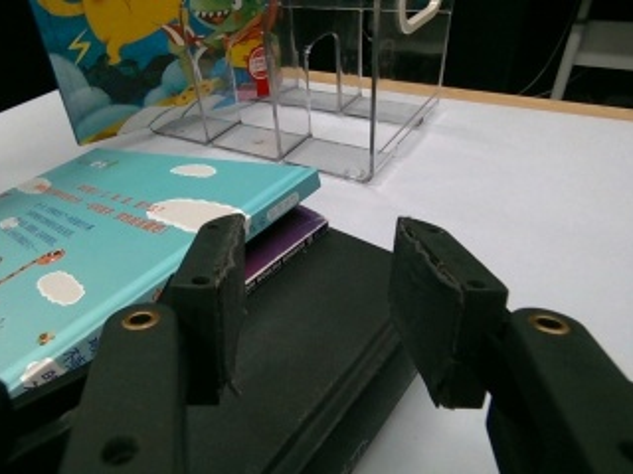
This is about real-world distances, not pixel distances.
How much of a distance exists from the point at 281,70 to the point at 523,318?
29.1cm

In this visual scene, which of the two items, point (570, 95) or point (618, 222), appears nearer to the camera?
point (618, 222)

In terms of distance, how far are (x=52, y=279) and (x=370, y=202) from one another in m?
0.199

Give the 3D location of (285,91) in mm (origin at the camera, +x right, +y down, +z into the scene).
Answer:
(-25, -114, 336)

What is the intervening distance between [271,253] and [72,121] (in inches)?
10.19

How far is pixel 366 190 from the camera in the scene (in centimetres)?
31.1

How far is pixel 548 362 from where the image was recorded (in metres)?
0.064

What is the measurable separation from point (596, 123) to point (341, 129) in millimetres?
207

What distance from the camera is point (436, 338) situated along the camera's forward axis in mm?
86

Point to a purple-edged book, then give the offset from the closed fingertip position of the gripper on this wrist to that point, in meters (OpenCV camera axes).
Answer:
(287, 241), offset (-0.014, -0.004, 0.089)

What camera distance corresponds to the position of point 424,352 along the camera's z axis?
92 millimetres

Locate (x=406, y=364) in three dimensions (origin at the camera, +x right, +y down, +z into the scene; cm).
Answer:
(3.4, 4.9, 16.9)

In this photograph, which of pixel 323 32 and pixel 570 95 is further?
pixel 570 95

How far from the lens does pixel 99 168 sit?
0.295 meters

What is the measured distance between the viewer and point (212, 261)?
0.253ft

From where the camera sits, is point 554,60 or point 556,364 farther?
point 554,60

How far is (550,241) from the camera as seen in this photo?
258mm

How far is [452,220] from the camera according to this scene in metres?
0.279
